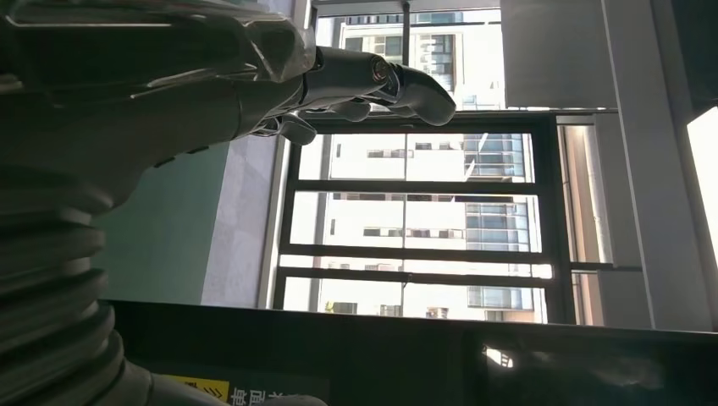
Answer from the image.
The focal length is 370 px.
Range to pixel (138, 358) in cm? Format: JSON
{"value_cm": 27.5}
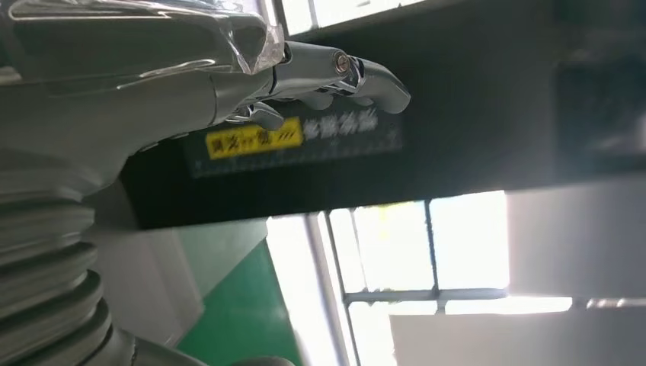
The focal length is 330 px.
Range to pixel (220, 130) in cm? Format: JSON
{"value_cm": 27.0}
